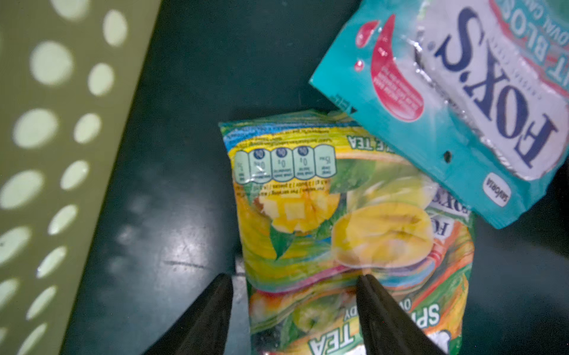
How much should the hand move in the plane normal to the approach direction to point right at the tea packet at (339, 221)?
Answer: Right: 0.8 in, up: 1.3 in.
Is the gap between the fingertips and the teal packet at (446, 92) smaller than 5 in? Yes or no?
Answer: Yes.
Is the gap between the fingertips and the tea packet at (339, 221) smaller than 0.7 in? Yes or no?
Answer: No.
